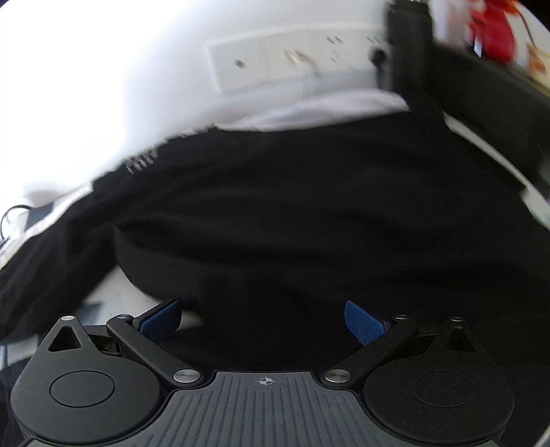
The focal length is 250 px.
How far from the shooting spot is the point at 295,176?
0.268m

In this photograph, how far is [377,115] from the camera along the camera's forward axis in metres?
0.296

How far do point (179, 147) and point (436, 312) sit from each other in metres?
0.347

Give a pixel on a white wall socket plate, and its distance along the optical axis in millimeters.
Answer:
(293, 64), 369 millimeters

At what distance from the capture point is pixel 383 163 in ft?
0.821

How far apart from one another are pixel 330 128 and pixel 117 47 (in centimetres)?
35.1

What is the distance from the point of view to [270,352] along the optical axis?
0.467 feet

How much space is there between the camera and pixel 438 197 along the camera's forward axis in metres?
0.206

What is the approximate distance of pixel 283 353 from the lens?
0.141 meters

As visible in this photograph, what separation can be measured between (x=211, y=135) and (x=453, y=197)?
30.5 centimetres

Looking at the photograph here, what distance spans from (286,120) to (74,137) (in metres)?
0.376

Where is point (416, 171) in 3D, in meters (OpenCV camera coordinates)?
(0.164, -0.074, 0.233)

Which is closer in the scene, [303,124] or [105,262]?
[105,262]

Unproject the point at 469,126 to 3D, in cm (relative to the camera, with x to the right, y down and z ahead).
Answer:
(39.1, -21.7, 33.5)

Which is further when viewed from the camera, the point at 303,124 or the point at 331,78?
the point at 331,78

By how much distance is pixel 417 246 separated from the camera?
0.187 metres

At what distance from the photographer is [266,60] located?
35.5cm

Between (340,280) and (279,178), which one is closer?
(340,280)
